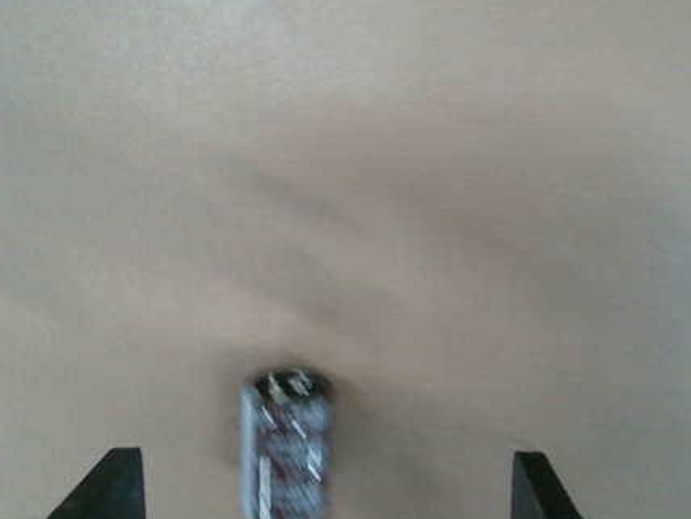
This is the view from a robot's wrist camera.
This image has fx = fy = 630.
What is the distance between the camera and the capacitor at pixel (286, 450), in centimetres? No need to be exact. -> 21 cm
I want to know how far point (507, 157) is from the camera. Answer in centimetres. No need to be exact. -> 20 cm
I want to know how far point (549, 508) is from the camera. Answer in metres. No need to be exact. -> 0.12 m
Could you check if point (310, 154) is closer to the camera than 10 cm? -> Nope
